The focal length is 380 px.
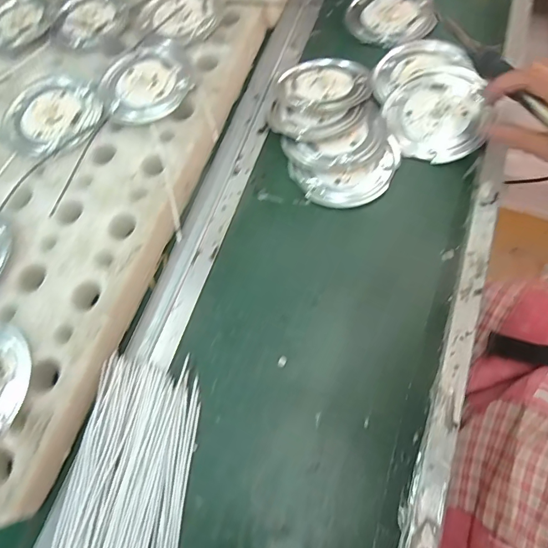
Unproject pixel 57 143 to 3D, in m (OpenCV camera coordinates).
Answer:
(-0.225, -0.136, 0.393)

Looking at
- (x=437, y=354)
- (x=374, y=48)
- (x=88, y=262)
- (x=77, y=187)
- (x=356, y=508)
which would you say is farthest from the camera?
(x=374, y=48)

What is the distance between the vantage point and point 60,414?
294 mm

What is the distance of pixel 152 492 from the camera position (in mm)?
293

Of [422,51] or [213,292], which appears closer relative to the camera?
[213,292]

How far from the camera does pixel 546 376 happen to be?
349 millimetres

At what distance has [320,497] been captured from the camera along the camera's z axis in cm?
28.3

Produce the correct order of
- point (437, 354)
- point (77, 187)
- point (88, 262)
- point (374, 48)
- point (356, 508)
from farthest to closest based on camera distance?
point (374, 48), point (77, 187), point (88, 262), point (437, 354), point (356, 508)

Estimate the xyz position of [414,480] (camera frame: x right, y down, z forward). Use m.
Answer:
(0.103, 0.151, 0.278)

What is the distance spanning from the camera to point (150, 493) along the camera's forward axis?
29.3 centimetres

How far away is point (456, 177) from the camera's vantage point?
13.93 inches

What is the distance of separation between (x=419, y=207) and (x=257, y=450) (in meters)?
0.26

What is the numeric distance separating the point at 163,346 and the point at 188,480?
108 mm

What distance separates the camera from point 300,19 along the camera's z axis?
0.44 m

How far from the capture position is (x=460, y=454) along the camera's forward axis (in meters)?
0.38

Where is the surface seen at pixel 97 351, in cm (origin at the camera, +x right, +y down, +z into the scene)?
(-14.4, 6.3, 31.2)

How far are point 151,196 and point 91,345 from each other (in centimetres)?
14.3

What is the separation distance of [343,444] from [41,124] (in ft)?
1.42

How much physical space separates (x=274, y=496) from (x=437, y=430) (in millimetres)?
132

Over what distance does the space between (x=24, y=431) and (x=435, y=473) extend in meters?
0.31

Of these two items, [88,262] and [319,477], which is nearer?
[319,477]

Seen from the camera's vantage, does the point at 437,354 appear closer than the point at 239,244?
Yes

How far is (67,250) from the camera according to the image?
34.5cm
